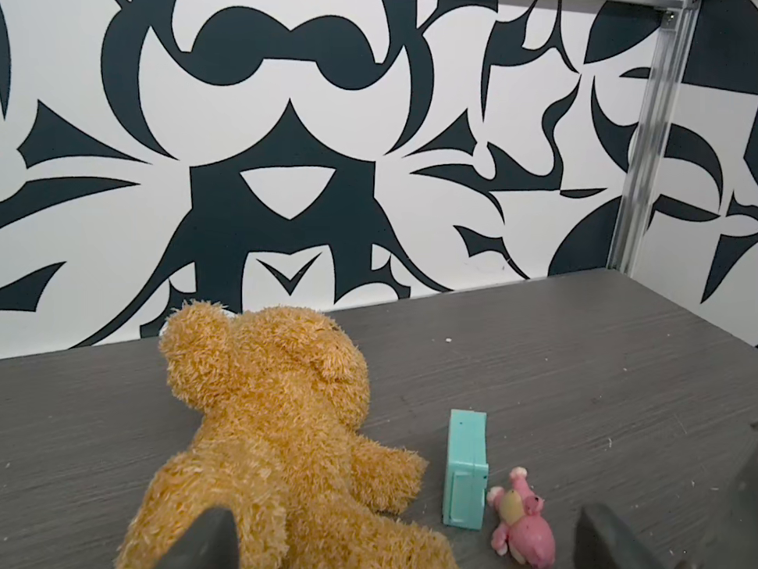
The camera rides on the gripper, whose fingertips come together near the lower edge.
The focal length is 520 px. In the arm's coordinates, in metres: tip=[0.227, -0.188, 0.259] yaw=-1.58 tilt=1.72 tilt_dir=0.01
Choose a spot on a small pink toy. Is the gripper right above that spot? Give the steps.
Small pink toy: pixel (523, 523)
Where the gripper would land: below the image
Gap right in the image ≈ 0.112 m
Gap up in the image ≈ 0.221 m
Image right, in the arm's axes = (cos(yaw), sin(yaw)) = (cos(-1.58), sin(-1.58)) = (-0.009, -1.000)
Image up, in the arm's axes = (-sin(yaw), cos(yaw)) = (1.000, -0.009)
Move = gap right · image right + gap up · image up = 0.112 · (-0.009, -1.000) + 0.221 · (1.000, -0.009) = (0.220, -0.114) m
Target = tip + move = (0.227, -0.188) + (0.220, -0.114) = (0.447, -0.302) m
Length of the move = √(0.220² + (-0.114)²) = 0.248 m
Lined up (within 0.02 m)? 0.248 ≥ 0.02, so no
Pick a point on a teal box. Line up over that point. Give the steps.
Teal box: pixel (464, 480)
Where the gripper would land: below the image
Gap right in the image ≈ 0.071 m
Gap up in the image ≈ 0.240 m
Image right, in the arm's axes = (cos(yaw), sin(yaw)) = (cos(-1.58), sin(-1.58)) = (-0.009, -1.000)
Image up, in the arm's axes = (-sin(yaw), cos(yaw)) = (1.000, -0.009)
Move = gap right · image right + gap up · image up = 0.071 · (-0.009, -1.000) + 0.240 · (1.000, -0.009) = (0.239, -0.073) m
Target = tip + move = (0.227, -0.188) + (0.239, -0.073) = (0.466, -0.261) m
Length of the move = √(0.239² + (-0.073)²) = 0.250 m
Lined up before moving (within 0.02 m)? 0.250 ≥ 0.02, so no
